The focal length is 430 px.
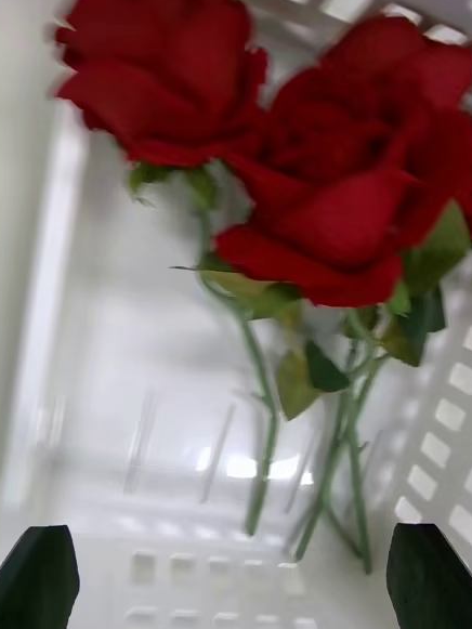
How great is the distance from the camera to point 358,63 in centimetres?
18.1

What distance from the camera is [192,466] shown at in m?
0.274

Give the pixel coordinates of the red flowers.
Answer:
[325,185]

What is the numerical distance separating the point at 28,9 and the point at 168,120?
0.360 ft

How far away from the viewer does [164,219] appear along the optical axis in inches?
9.13

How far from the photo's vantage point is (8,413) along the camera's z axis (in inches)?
9.66

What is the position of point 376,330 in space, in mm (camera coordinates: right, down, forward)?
(86, 10, 263)

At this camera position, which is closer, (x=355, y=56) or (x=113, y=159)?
(x=355, y=56)

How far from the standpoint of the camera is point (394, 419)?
0.297m

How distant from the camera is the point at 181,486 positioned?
0.276 m

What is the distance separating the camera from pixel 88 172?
218 millimetres

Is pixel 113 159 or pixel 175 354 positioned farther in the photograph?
pixel 175 354

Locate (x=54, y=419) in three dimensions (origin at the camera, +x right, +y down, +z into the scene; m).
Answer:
(-0.108, 0.063, 0.248)

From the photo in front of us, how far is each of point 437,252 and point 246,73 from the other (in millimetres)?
123

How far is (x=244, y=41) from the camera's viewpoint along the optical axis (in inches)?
6.32

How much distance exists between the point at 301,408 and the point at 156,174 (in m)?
0.160

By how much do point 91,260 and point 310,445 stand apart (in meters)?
0.184

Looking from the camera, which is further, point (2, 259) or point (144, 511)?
point (144, 511)
